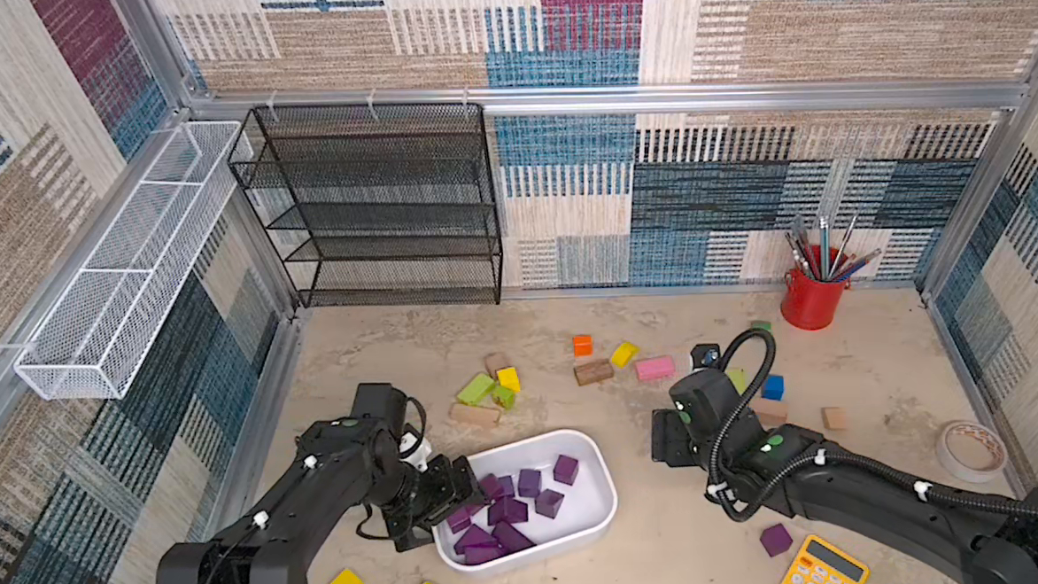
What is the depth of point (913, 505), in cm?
52.4
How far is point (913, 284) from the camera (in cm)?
126.8
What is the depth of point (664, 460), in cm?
83.7
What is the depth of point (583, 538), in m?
0.878
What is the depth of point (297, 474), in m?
0.581
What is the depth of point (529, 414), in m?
1.066
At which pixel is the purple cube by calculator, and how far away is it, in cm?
(777, 540), 91.4 cm
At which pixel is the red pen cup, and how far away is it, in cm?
(807, 303), 115.9 cm
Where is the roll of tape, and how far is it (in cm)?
(958, 470), 97.8 cm
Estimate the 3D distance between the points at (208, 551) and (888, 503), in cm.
51.2
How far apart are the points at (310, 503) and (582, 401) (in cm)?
59.1
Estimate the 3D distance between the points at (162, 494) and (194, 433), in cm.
10.8
